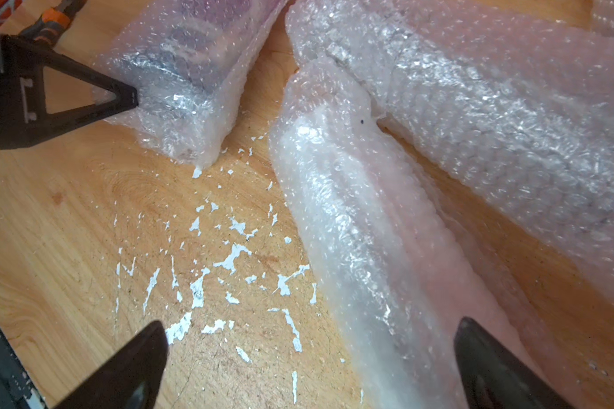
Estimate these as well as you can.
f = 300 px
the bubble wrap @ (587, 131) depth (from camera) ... 14.4 cm
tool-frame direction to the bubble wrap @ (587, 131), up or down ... up
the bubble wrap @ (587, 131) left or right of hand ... right
